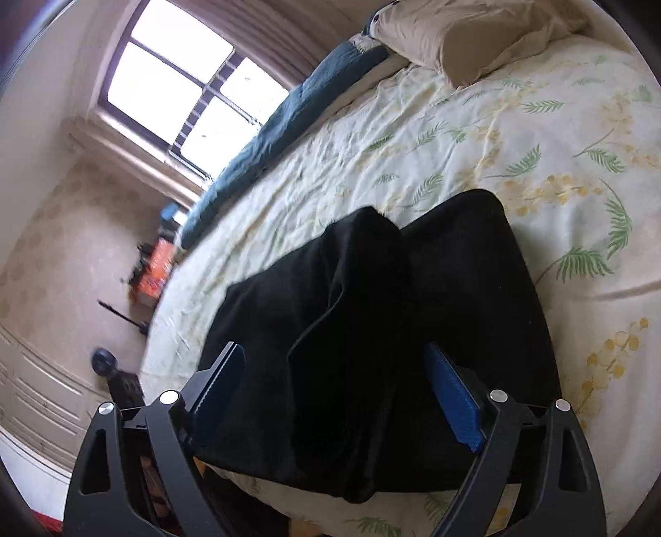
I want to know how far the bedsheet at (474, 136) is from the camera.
21.1 cm.
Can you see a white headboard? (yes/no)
No.
